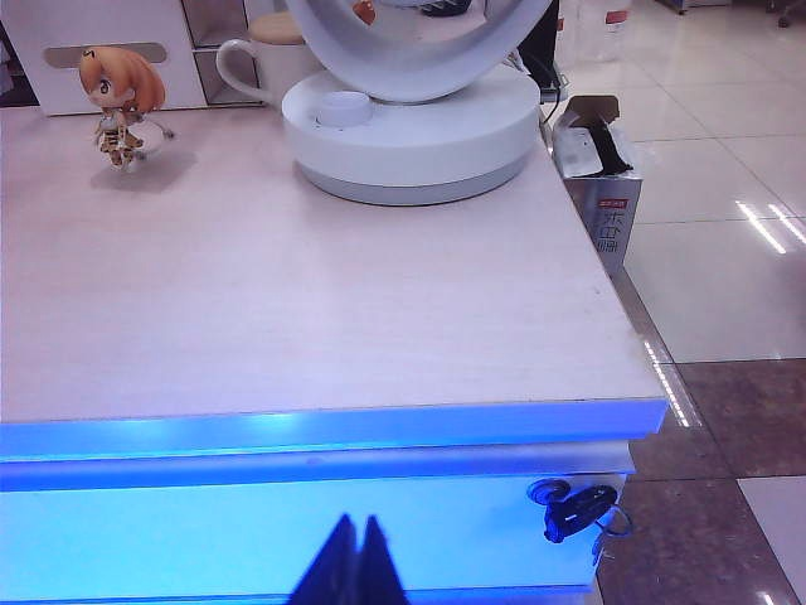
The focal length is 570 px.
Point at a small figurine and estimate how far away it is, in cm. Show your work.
Pixel: (121, 82)
Opposite edges: (102, 109), (164, 94)
Size in the image = sqrt((164 - 102)**2 + (109 - 94)**2) = 64 px
Physical size ~ 4.7 cm
Depth = focal length * physical size / size in the image = 570 * 4.7 / 64 = 41.9 cm
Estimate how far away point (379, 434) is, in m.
0.280
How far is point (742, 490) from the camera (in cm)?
103.6
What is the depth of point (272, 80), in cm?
54.2
